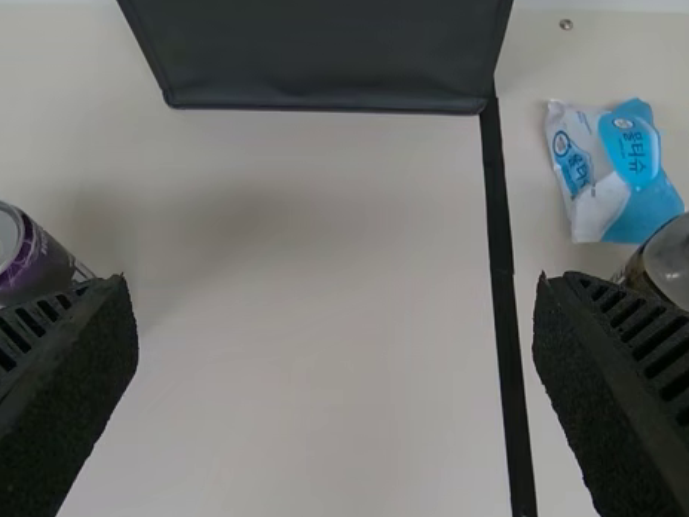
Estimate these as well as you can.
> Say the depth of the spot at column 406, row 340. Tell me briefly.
44.5 centimeters from the camera.
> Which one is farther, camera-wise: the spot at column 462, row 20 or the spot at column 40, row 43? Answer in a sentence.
The spot at column 40, row 43 is the more distant one.
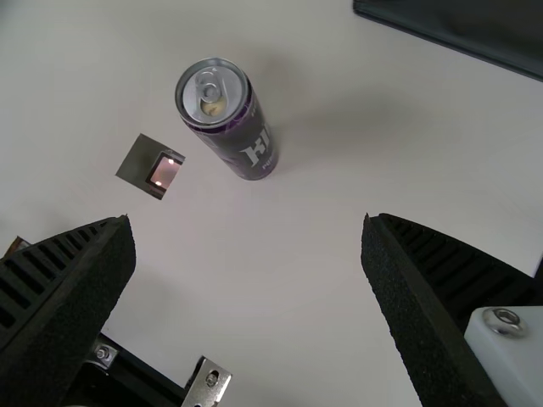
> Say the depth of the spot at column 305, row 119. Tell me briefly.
38.0 centimeters from the camera.
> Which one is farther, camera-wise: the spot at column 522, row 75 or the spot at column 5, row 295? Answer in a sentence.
The spot at column 522, row 75 is the more distant one.
